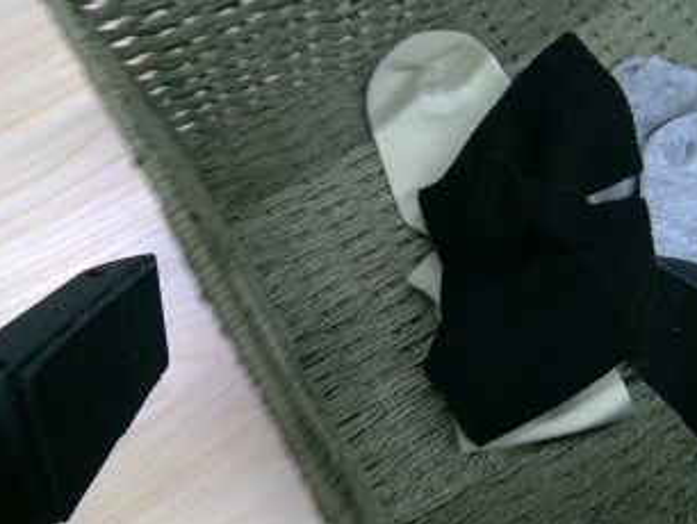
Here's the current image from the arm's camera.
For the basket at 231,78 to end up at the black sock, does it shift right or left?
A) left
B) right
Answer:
B)
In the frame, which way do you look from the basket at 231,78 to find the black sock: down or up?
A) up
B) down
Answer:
B)
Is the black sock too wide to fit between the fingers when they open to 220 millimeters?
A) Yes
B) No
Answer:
B)
